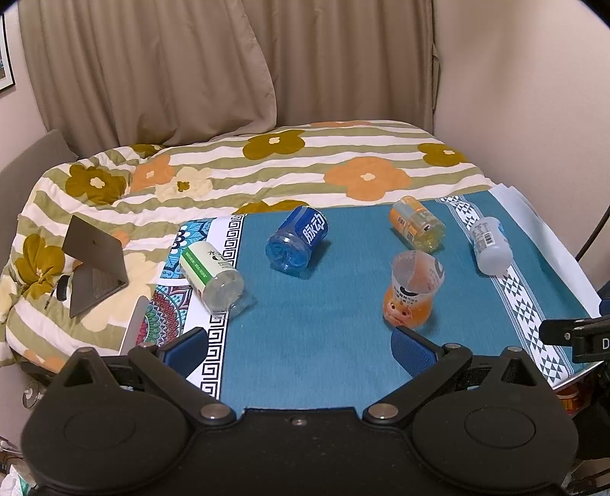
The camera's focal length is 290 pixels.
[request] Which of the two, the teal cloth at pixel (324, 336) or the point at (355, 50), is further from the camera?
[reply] point at (355, 50)
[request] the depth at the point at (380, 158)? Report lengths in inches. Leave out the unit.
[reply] 38.7
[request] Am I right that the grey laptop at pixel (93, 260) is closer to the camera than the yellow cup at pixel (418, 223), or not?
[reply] No.
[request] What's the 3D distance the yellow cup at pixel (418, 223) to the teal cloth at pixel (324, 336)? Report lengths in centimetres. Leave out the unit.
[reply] 20.8
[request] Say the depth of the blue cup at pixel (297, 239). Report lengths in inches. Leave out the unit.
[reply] 14.6
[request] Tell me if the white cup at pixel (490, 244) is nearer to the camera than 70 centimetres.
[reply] Yes.
